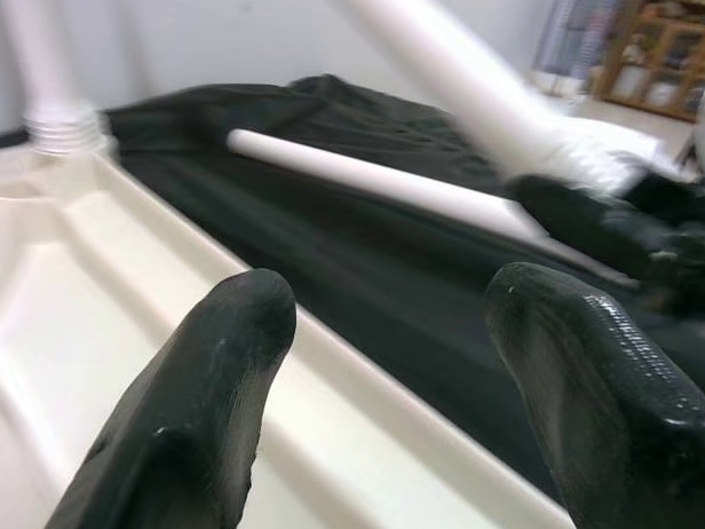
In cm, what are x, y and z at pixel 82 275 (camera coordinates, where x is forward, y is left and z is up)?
(27.8, 16.2, -0.7)

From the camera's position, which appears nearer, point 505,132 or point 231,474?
point 231,474

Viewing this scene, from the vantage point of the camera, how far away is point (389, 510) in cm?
18.3

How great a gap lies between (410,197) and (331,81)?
1.142 ft

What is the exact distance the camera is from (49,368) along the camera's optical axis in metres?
0.217

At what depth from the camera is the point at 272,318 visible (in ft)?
0.284

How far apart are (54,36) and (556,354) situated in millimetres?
463

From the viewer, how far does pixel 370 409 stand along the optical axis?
218 millimetres

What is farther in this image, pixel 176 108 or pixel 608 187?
pixel 176 108

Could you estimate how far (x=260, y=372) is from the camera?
7.7 cm

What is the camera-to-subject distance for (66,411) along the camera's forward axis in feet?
0.648

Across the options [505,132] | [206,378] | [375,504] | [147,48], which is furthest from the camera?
[147,48]

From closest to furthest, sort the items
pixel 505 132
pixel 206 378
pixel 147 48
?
pixel 206 378, pixel 505 132, pixel 147 48

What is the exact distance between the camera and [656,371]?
0.197 ft

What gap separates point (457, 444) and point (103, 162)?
12.35 inches

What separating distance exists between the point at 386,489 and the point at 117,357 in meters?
0.145

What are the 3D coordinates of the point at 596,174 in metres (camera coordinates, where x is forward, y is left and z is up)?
(0.229, -0.122, 0.045)

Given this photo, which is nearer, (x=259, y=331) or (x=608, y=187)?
(x=259, y=331)

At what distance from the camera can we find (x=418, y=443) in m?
0.206

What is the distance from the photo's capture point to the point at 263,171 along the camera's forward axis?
450 mm

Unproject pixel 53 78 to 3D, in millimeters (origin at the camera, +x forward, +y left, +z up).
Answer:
(371, 242, 150)

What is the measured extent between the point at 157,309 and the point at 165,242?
6.2cm

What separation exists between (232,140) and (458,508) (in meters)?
0.401
